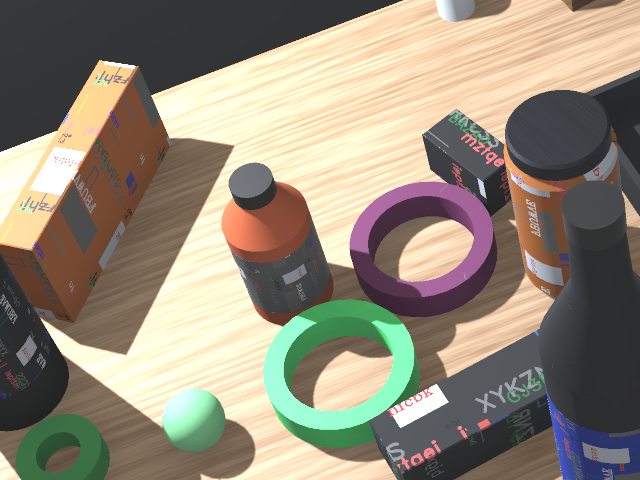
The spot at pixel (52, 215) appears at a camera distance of 112 cm.
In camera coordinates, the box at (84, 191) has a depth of 116 cm.
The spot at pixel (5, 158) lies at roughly 129 cm from the camera.
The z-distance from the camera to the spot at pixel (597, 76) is 121 cm.
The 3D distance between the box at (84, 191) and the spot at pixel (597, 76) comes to 40 cm.
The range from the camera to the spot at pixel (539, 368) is 102 cm.
